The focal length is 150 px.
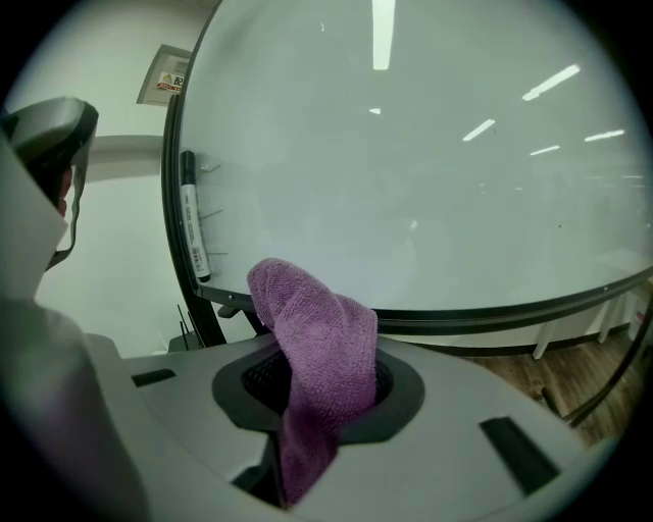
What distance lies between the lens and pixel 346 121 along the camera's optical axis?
0.684 feet

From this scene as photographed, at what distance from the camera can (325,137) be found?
0.227m

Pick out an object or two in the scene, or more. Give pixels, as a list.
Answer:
- purple cloth (316, 336)

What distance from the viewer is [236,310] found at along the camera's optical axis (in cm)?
51.8

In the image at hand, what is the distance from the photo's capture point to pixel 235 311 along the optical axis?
517 millimetres

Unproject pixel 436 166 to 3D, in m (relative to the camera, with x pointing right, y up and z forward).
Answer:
(0.168, 0.128, 0.176)

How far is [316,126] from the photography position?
0.748 ft

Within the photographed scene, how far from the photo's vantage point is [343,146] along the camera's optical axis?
22.0cm

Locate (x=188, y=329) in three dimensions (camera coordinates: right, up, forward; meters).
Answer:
(-0.761, -0.435, 0.660)

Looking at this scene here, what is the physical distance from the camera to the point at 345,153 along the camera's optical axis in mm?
222

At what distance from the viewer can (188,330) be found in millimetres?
659
